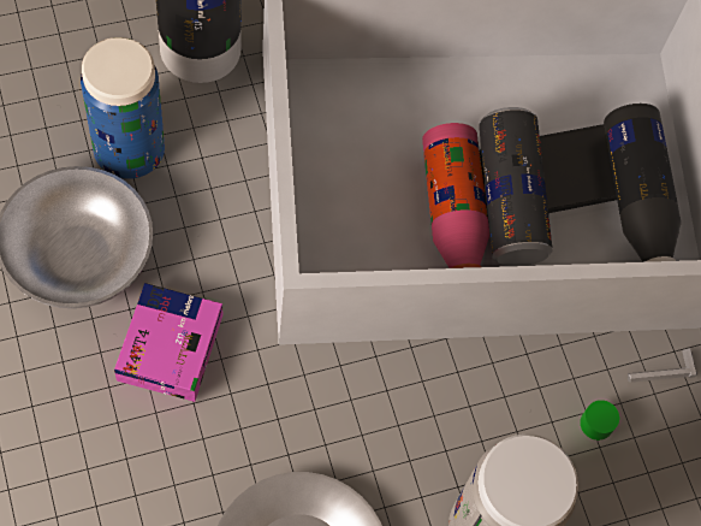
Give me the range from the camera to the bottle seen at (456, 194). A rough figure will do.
1.2 meters
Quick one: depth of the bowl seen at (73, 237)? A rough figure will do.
1.2 meters
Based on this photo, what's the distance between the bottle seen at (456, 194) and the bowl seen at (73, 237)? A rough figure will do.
0.3 meters
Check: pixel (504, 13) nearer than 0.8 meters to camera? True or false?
False
